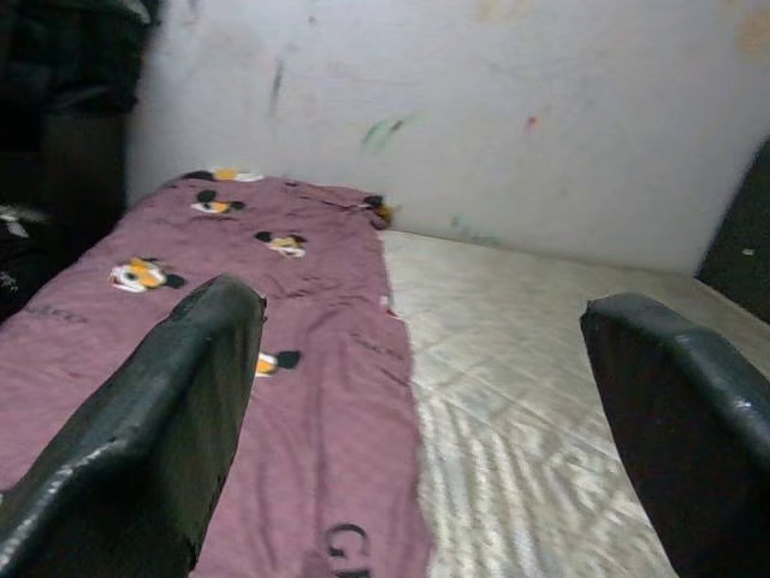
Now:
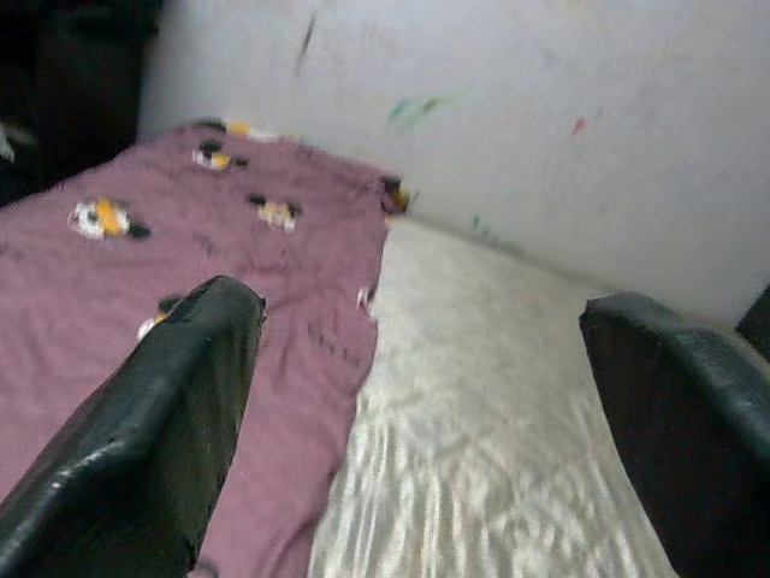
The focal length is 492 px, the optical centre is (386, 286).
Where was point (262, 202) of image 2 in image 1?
[269, 238]
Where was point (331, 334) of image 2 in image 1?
[370, 338]
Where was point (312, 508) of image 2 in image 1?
[414, 472]
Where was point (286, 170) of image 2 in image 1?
[280, 205]
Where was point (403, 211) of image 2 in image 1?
[389, 224]
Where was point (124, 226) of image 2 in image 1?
[161, 280]
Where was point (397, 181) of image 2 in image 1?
[379, 199]
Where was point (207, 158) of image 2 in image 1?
[207, 207]
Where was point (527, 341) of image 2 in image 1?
[530, 316]
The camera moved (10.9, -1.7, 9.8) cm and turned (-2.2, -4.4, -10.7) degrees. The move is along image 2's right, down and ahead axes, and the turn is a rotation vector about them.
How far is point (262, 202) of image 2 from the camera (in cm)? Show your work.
In image 1: (269, 238)
Lens distortion: small
With the camera's turn undone = (269, 238) rotated by (2.2, 4.4, 10.7) degrees = (320, 203)
Shift in x = 320 - 262 = 58 px
Pixels from centre = 320 - 386 = -66 px
Depth = (focal length * move right - pixels from centre * move ahead) / shift = (492 * 10.9 - (-66) * 9.8) / 58 = (5362.8 - (-646.8)) / 58 = 6009.6 / 58 = 103.6 cm
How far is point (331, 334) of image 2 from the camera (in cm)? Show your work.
In image 1: (370, 338)
Lens distortion: small
With the camera's turn undone = (370, 338) rotated by (2.2, 4.4, 10.7) degrees = (400, 319)
Shift in x = 400 - 331 = 69 px
Pixels from centre = 400 - 386 = 14 px
Depth = (focal length * move right - pixels from centre * move ahead) / shift = (492 * 10.9 - 14 * 9.8) / 69 = (5362.8 - 137.2) / 69 = 5225.6 / 69 = 75.7 cm
